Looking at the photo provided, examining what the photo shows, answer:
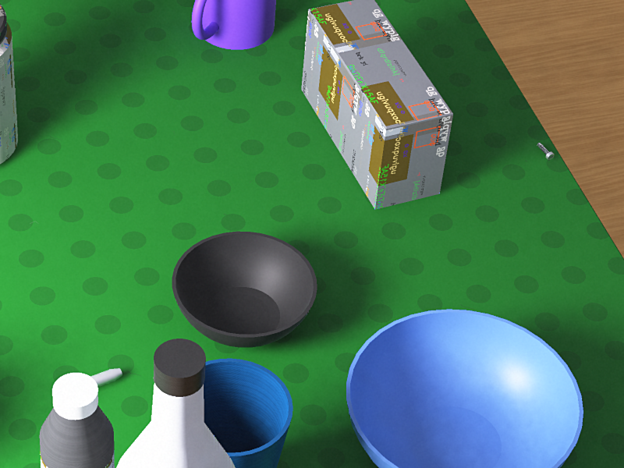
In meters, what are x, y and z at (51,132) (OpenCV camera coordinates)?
(-0.235, -0.091, 1.593)

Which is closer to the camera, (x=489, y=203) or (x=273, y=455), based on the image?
(x=273, y=455)

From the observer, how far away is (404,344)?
4.572ft

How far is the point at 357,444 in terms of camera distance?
1.37 metres

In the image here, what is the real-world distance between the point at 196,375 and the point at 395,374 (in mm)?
400

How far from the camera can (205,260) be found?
145.7 cm

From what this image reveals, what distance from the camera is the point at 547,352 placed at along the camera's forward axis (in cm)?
137.4

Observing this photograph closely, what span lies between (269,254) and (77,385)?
31.7cm

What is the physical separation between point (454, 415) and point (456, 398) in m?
0.02

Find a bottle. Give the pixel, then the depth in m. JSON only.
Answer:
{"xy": [76, 427], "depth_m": 1.187}

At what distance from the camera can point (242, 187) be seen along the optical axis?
1561 mm

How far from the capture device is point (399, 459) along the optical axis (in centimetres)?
135.2

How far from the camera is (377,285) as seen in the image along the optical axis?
1.49 metres

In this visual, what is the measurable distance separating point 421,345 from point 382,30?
322 mm

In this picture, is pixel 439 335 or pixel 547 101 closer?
pixel 439 335

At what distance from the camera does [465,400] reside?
1.40m

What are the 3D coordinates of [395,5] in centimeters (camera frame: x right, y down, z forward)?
(8.3, -22.8, 176.2)

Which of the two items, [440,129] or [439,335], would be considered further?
[440,129]
